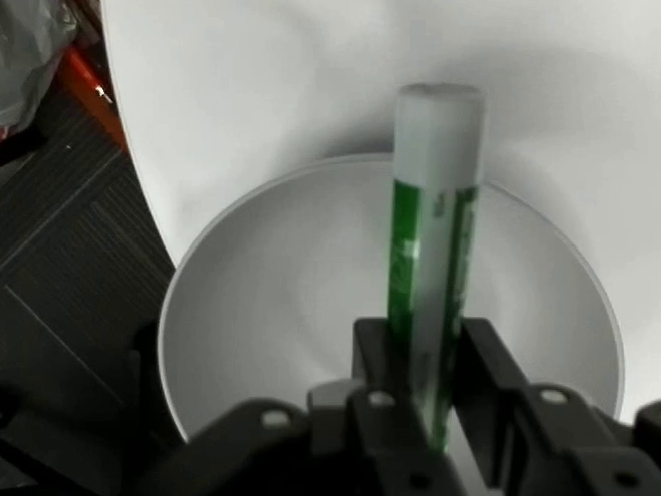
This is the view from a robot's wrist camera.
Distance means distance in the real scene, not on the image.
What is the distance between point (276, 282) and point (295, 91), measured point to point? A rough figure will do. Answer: About 0.08 meters.
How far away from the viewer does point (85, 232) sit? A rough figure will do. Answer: About 1.21 meters.
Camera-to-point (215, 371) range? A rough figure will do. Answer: About 0.29 meters.
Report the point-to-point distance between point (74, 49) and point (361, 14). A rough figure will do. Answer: About 0.89 meters.
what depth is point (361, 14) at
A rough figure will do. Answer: About 0.29 meters.
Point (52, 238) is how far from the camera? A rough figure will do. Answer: About 1.23 meters.
